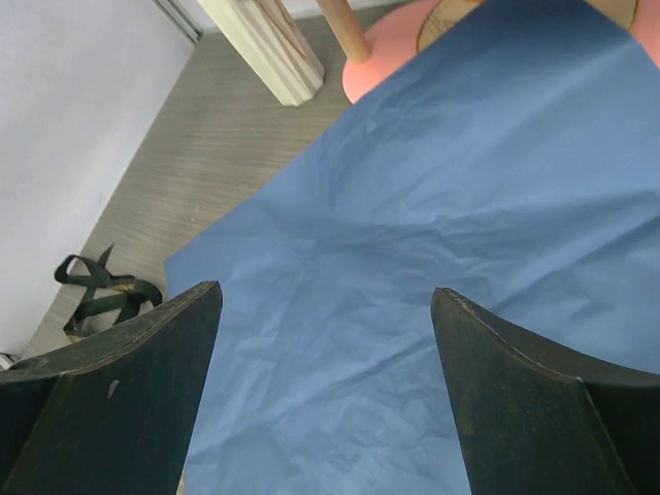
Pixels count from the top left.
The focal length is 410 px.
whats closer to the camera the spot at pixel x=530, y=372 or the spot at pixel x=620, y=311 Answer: spot at pixel x=530, y=372
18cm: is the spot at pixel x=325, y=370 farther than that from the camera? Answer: yep
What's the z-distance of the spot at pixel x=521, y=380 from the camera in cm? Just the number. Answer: 8.1
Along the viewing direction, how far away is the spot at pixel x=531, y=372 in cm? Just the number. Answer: 7.6
